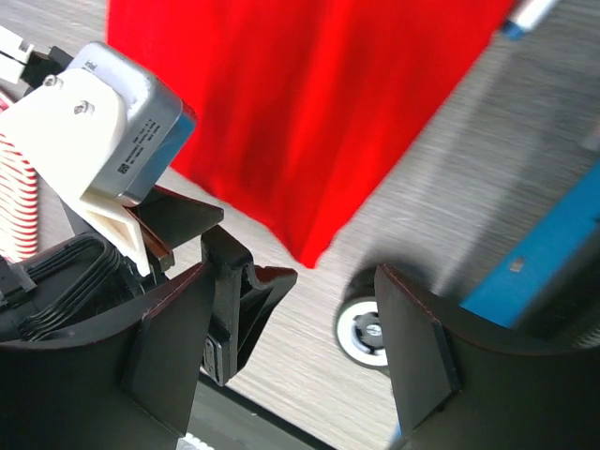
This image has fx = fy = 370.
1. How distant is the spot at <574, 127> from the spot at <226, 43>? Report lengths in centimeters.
approx. 20.5 cm
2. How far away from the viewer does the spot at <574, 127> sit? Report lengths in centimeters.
approx. 19.0 cm
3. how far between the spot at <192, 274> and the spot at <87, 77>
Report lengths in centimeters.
approx. 6.9 cm
